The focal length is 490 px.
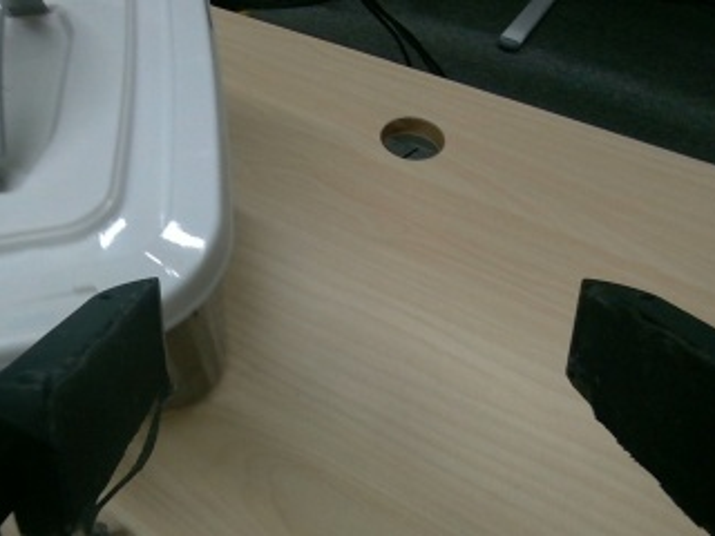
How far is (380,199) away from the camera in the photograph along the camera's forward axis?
342 millimetres

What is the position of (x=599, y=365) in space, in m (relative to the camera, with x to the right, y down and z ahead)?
(0.042, 0.017, 0.088)

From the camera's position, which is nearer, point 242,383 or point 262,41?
point 242,383

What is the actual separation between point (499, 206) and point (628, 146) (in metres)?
0.130

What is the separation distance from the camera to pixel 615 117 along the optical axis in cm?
142.1

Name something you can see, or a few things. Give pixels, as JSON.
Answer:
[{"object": "white container", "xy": [21, 211]}]

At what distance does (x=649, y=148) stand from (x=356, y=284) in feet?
0.862

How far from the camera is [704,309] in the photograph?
0.307 m

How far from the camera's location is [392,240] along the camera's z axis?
1.059 ft

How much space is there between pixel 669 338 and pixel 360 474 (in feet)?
0.640

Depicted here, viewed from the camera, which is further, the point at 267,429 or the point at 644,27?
the point at 644,27

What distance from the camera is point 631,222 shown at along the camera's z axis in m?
0.344

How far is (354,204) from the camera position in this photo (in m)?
0.339

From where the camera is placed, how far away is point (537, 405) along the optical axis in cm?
26.6

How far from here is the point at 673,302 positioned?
1.014 ft

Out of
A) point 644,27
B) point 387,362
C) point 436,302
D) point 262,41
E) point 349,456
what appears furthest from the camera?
point 644,27

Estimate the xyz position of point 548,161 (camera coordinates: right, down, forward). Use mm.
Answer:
(143, -80, 374)

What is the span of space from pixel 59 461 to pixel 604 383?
85 mm
